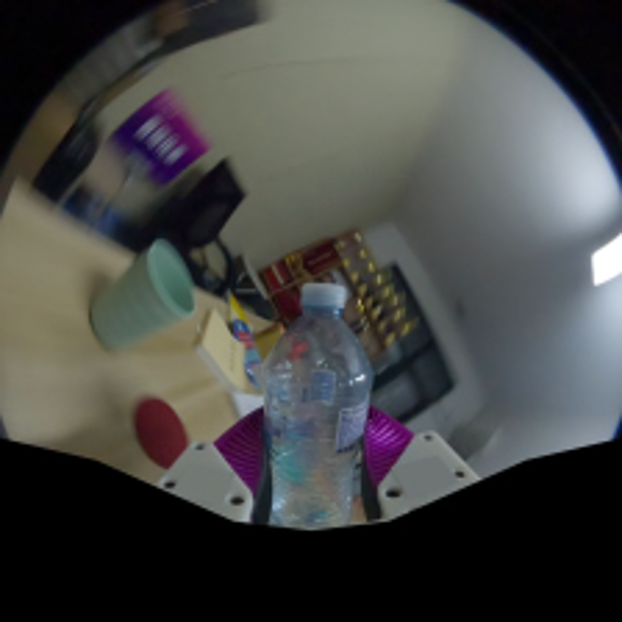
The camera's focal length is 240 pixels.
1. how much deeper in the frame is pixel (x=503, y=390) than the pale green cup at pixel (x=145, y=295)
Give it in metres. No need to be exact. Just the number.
2.5
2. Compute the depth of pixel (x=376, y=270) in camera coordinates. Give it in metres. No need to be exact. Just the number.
3.5
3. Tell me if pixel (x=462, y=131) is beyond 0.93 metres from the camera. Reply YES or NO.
YES
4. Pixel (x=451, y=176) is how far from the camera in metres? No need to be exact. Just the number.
2.1
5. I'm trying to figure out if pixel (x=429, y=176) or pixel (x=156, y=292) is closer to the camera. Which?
pixel (x=156, y=292)
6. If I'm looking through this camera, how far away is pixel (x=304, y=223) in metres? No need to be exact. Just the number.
2.7
